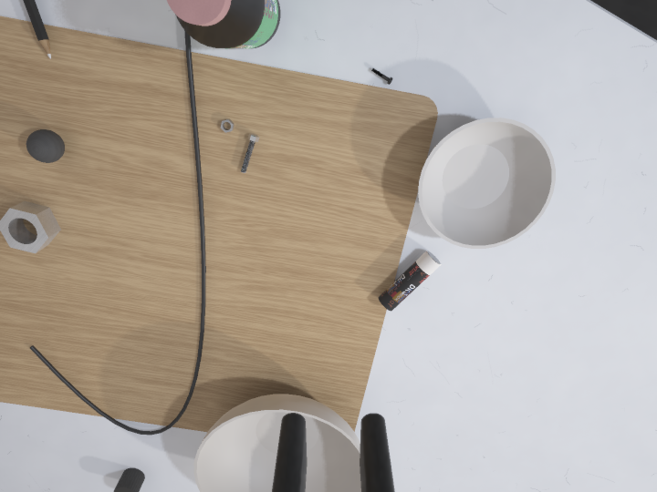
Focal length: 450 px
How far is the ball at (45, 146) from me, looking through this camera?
14.4 in
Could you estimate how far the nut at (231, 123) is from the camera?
14.7 in
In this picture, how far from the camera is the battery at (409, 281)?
16.4 in
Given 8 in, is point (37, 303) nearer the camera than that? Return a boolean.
false
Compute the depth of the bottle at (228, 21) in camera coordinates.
9.7 in
